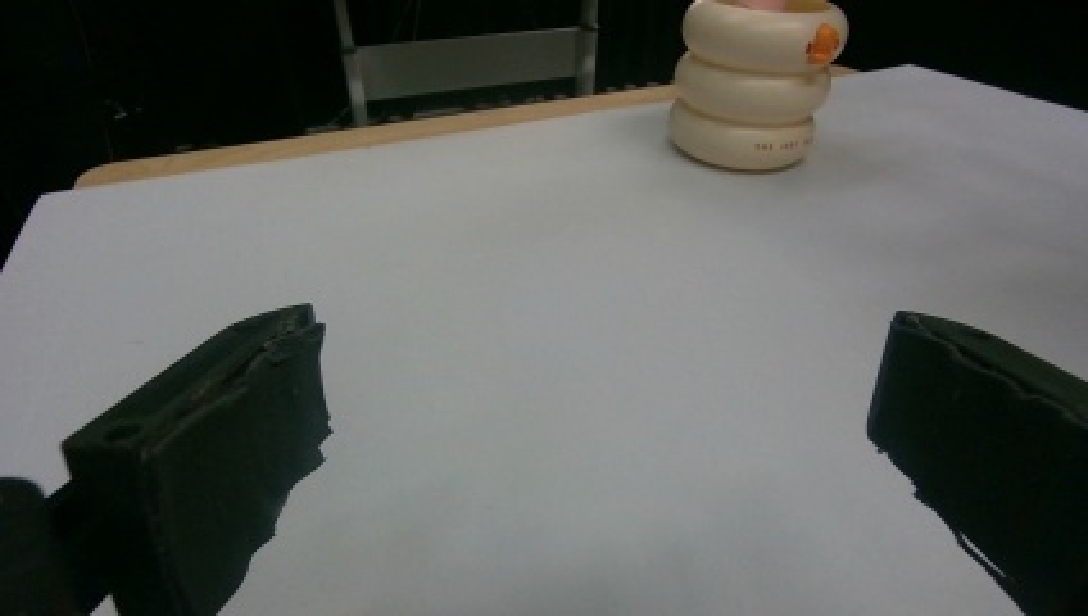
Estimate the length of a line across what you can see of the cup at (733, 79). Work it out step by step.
Real size ≈ 9.9 cm
Opposite edges: (675, 72), (828, 92)
Size in pixels = √((828 - 675)² + (92 - 72)²) = 154 px
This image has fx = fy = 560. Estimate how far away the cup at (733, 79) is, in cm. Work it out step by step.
Depth = focal length × real size / size in pixels = 560 × 9.9 / 154 = 36.0 cm
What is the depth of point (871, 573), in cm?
16.5
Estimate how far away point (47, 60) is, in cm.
104.9
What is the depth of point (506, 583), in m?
0.161
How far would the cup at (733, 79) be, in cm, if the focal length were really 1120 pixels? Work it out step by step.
Depth = focal length × real size / size in pixels = 1120 × 9.9 / 154 = 72.0 cm
